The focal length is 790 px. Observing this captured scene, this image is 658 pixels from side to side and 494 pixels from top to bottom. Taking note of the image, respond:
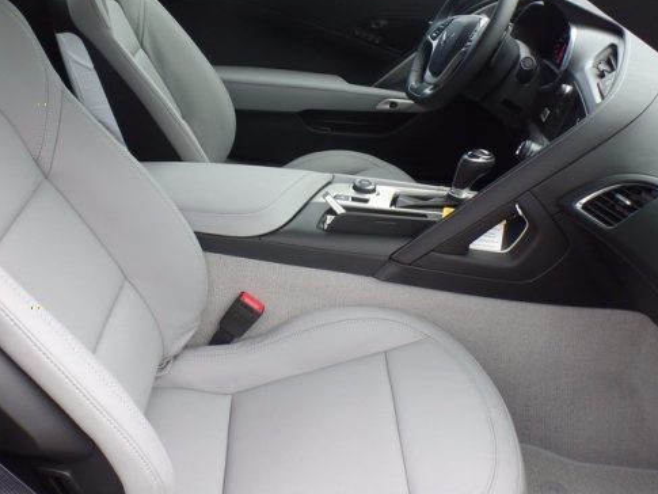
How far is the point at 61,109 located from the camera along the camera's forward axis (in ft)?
3.87

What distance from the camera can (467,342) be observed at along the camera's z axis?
4.92ft

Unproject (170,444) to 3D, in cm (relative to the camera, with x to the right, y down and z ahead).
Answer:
(-24, 30, 122)

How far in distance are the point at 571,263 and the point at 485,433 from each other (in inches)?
16.9

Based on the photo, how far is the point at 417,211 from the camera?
1559 millimetres

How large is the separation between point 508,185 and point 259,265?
0.48 m

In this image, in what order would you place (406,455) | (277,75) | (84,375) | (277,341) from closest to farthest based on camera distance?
(84,375), (406,455), (277,341), (277,75)

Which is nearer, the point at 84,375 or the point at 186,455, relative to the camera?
the point at 84,375

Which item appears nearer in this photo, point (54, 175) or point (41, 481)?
point (41, 481)

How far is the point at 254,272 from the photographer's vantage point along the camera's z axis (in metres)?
1.48

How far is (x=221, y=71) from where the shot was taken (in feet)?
8.23

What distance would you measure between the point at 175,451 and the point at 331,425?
0.24 m

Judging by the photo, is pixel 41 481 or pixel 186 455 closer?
pixel 41 481

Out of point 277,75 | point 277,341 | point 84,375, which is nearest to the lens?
point 84,375

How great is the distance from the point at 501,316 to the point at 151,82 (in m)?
0.93

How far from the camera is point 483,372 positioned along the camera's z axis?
1.31 meters

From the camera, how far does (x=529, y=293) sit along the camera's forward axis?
147 centimetres

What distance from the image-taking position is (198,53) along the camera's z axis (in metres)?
2.21

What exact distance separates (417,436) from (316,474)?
16 centimetres

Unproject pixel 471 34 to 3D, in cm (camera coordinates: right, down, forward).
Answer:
(33, -50, 188)

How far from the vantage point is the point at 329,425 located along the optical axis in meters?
1.20

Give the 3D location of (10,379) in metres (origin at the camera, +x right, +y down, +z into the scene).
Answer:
(-0.35, 0.14, 0.86)

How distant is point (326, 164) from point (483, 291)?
2.57 ft
